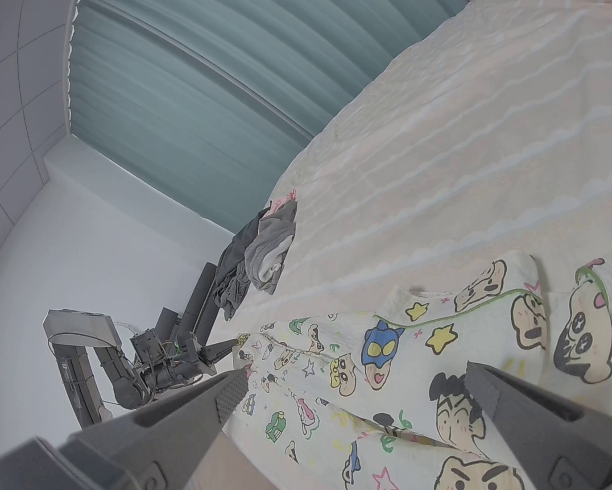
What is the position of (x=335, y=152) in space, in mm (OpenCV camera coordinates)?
(92, -314, 756)

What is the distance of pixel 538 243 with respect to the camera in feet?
0.393

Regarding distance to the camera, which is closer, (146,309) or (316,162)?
(316,162)

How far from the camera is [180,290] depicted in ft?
7.748

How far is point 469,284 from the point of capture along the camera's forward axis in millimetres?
160

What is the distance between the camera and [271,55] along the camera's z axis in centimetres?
124.3

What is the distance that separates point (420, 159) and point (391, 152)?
0.099 m

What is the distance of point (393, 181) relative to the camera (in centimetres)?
34.6

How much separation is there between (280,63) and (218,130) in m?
0.750

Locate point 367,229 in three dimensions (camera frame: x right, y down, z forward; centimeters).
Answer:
(9.3, -2.4, 34.0)

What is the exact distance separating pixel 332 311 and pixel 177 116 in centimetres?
211.9

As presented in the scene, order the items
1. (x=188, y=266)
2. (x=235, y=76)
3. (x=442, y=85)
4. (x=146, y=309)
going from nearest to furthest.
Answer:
(x=442, y=85) < (x=235, y=76) < (x=146, y=309) < (x=188, y=266)

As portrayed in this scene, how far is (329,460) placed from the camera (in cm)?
17.2

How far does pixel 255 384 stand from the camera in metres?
0.370

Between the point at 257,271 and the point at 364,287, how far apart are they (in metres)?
0.363

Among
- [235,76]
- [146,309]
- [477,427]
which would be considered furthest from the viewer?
[146,309]

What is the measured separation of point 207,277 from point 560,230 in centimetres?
273.1

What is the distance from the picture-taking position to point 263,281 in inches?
23.18

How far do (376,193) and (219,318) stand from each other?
37.17 inches

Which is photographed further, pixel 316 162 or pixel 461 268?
pixel 316 162

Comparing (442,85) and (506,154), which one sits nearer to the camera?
(506,154)

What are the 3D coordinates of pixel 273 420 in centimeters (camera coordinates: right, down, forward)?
(-5.7, 25.1, 28.7)

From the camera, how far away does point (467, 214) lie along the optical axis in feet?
0.634
